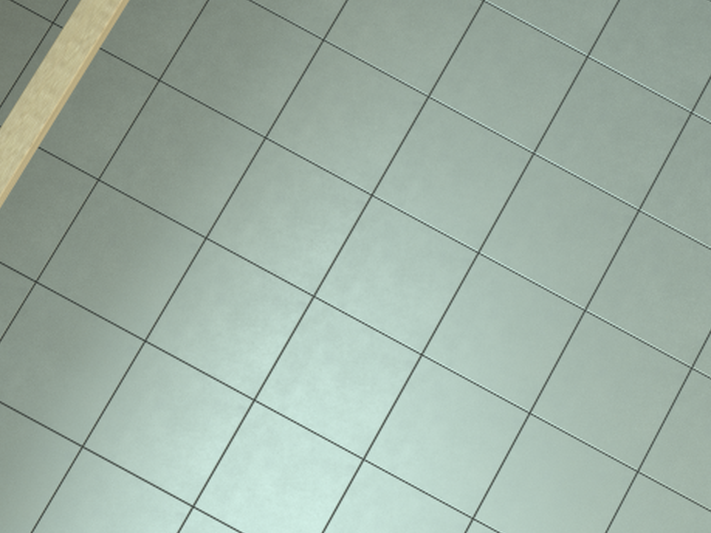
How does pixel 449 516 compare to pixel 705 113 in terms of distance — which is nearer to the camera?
pixel 449 516

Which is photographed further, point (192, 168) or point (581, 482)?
point (192, 168)

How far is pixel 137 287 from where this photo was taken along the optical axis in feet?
11.7

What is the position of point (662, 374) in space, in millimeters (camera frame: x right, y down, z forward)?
(814, 282, 3535)

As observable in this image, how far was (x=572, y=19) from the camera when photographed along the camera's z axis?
3.91 meters

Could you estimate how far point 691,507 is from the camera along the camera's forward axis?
11.2 feet

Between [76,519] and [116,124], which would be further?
[116,124]

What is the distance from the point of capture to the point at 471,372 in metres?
3.51

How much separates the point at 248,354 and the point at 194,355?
0.46ft

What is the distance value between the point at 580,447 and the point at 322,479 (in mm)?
681

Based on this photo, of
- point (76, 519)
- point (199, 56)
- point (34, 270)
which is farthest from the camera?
point (199, 56)

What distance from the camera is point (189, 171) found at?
3.69 meters

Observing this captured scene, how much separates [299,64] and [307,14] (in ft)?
0.48

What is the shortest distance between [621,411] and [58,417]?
1.47 metres

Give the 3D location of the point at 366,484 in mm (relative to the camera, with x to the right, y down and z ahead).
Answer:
(27, 551, 3383)

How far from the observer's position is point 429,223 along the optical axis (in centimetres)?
367

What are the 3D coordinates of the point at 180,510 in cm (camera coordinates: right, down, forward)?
(-45, 61, 333)

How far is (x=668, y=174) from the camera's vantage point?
3.75 metres

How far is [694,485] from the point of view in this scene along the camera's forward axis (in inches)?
135

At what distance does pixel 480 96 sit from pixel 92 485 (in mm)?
1487

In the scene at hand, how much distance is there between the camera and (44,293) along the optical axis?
11.6 feet

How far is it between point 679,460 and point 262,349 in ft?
3.72

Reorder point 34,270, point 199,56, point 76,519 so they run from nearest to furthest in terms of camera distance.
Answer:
point 76,519
point 34,270
point 199,56
